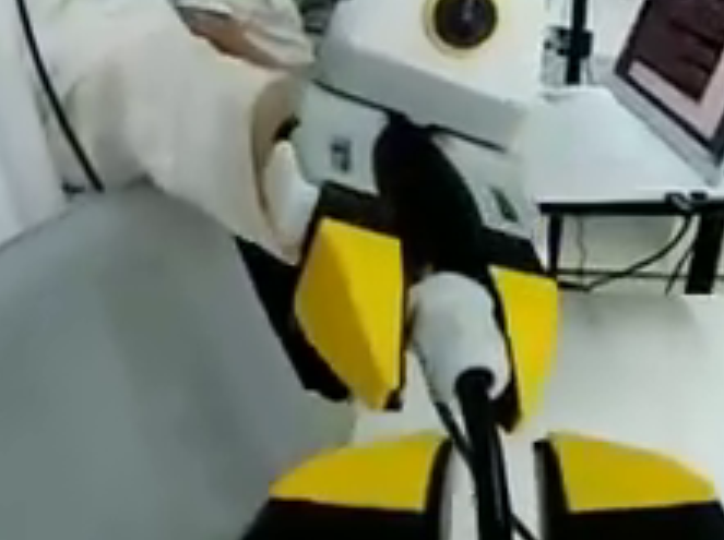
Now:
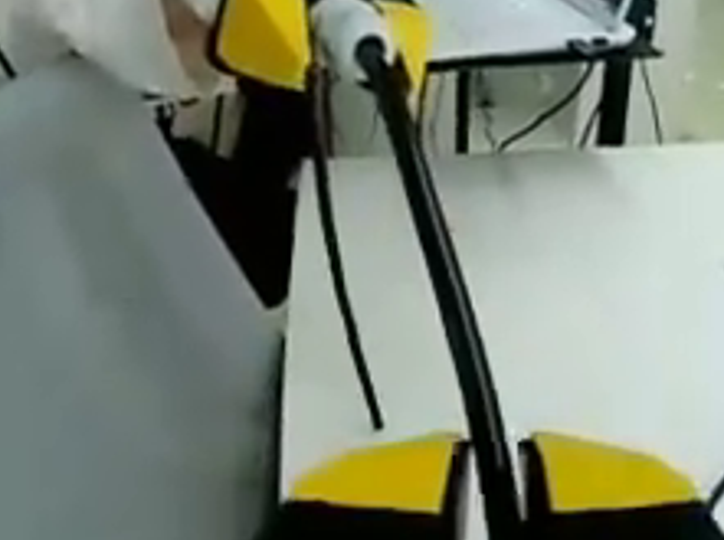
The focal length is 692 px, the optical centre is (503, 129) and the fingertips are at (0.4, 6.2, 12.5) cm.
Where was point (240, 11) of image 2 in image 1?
[320, 277]
